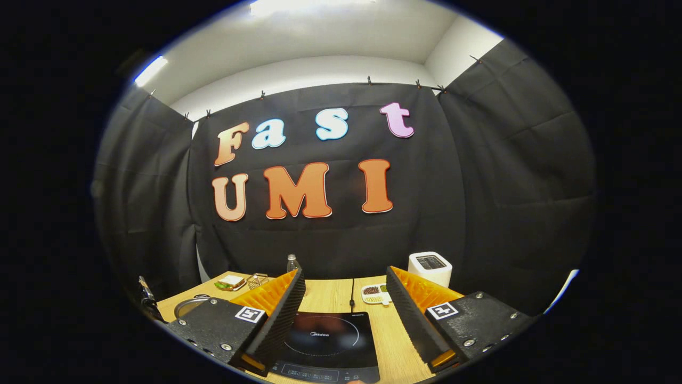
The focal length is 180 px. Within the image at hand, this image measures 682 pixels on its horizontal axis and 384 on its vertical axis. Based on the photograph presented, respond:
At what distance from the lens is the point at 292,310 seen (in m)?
0.091

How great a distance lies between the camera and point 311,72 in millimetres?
998

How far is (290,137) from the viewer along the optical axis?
2.849ft

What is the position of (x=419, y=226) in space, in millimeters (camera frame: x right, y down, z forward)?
(401, 184, 817)

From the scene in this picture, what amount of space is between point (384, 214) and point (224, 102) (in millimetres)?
1565

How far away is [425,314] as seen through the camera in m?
0.062

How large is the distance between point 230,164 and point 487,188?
4.802ft

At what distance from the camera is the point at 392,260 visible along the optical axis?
810 millimetres

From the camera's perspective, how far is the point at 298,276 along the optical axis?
0.417 ft

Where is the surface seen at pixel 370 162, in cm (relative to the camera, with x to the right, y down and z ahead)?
(14.3, -19.0, 84.5)

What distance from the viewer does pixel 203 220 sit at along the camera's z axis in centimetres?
76.7

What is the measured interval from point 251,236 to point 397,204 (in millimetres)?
817

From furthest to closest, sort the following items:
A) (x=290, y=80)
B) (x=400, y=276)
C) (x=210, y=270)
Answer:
(x=290, y=80) > (x=210, y=270) > (x=400, y=276)

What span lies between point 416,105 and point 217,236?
154.9 cm

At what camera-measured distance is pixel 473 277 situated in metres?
0.647

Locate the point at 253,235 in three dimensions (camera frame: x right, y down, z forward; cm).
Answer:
(-49.2, 24.9, 83.7)

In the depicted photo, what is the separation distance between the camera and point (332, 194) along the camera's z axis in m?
0.840

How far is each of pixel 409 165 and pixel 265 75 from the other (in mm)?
1495

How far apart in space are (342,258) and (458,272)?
723 mm

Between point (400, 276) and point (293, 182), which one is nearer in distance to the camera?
point (400, 276)

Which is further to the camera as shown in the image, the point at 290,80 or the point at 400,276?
the point at 290,80

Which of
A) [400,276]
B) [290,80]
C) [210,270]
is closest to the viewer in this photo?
[400,276]

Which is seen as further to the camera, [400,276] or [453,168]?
[453,168]
